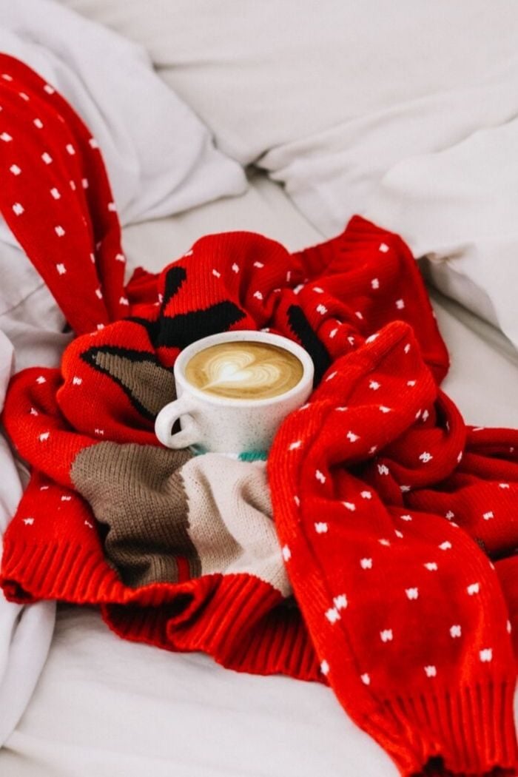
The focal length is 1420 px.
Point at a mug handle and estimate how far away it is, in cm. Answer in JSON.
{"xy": [170, 421], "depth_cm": 93.8}
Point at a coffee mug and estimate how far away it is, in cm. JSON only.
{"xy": [235, 392], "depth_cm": 94.9}
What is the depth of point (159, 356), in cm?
103.6
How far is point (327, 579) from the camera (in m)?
0.85
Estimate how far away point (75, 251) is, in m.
1.13
